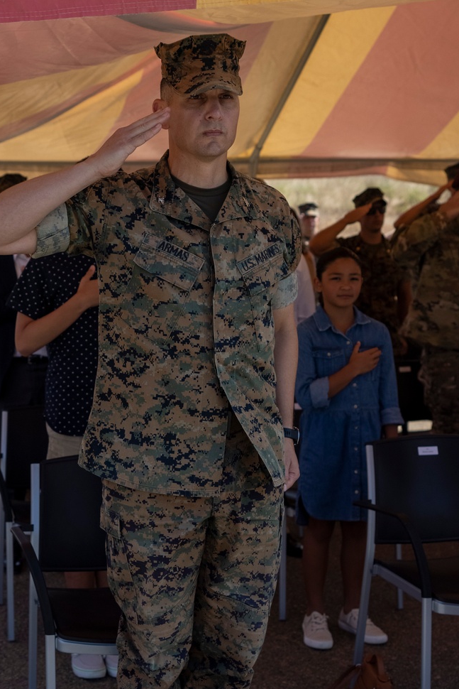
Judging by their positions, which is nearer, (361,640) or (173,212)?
(173,212)

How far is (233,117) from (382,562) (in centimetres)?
188

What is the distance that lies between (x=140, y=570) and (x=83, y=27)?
1745mm

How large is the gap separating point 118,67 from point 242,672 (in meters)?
3.02

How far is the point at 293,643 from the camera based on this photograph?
4.01 m

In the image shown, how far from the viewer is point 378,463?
11.8ft

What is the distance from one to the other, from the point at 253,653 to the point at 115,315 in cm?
93

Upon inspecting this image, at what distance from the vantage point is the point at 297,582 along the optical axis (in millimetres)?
4994

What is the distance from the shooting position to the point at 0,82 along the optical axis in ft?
11.7

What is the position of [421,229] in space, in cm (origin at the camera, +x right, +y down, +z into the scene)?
(112, -66, 561)

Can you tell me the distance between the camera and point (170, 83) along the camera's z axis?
2.33 m

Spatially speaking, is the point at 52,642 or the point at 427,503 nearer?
the point at 52,642

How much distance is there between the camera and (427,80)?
230 inches

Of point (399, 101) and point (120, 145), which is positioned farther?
point (399, 101)

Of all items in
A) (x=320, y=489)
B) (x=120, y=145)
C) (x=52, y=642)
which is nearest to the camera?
(x=120, y=145)

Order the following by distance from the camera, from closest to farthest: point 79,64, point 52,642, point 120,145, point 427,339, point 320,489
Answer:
point 120,145, point 52,642, point 79,64, point 320,489, point 427,339

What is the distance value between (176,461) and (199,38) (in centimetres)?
100

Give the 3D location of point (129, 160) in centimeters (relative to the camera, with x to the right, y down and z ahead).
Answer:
(-75, -137, 725)

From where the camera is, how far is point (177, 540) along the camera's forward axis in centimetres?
228

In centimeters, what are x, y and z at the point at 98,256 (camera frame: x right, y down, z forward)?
(-31, -21, 231)

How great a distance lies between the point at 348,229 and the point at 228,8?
55.9 ft

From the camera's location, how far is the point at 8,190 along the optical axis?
7.05ft

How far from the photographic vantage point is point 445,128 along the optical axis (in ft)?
21.3
